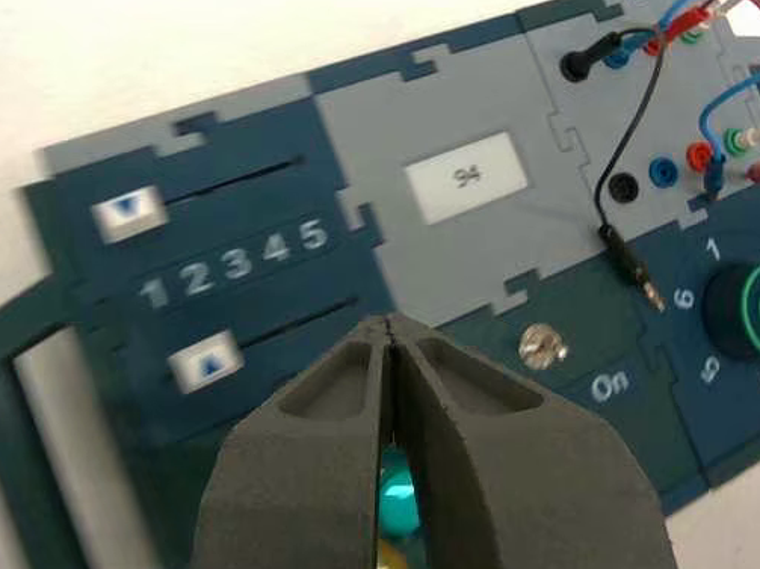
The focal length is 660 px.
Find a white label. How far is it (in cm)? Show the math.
Pixel: (464, 178)
Opposite edges: (456, 149), (477, 205)
Size in the image = √((477 - 456)² + (205 - 149)²) = 60 px
True size ≈ 2.5 cm
Depth = focal length · true size / size in the image = 660 · 2.5 / 60 = 27.5 cm
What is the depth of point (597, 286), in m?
0.27
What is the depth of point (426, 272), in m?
0.25
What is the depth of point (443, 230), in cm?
25.9
